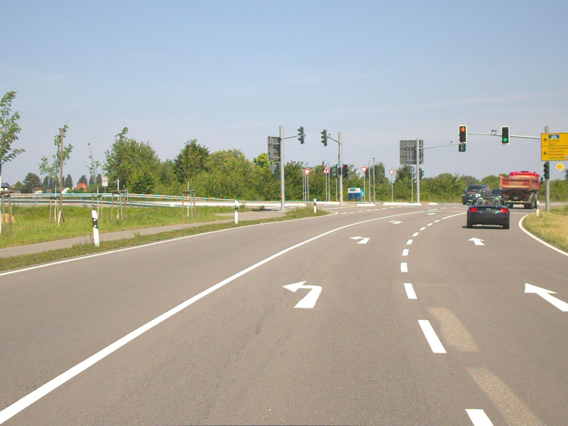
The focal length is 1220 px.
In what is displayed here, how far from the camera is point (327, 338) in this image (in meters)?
12.7

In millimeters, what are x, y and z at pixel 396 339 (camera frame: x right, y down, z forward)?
(1173, 1315, 12735)

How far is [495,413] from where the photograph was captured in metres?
8.52

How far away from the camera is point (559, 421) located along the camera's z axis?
27.2 ft

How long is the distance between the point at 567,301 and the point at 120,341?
7843 millimetres

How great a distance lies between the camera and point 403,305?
54.5 ft

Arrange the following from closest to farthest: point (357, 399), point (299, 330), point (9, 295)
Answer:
1. point (357, 399)
2. point (299, 330)
3. point (9, 295)

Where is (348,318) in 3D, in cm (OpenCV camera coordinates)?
(78, 127, 1475)

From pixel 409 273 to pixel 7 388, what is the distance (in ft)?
47.5

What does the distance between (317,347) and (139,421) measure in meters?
4.28

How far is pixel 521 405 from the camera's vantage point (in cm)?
881

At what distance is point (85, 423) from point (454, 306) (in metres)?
9.29

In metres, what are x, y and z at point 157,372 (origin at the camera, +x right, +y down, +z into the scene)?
(-1.05, 1.32, 10.12)

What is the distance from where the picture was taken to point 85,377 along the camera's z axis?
32.3ft

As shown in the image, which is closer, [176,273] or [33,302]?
[33,302]

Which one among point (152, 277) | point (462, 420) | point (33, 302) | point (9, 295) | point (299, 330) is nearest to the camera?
point (462, 420)

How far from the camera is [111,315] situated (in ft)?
48.1

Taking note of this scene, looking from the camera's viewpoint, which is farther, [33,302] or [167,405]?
[33,302]

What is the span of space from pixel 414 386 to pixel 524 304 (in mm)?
7817

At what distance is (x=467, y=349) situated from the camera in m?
11.9

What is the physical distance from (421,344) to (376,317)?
2.56 meters

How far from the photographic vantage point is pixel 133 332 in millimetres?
13082

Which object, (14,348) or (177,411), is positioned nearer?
(177,411)
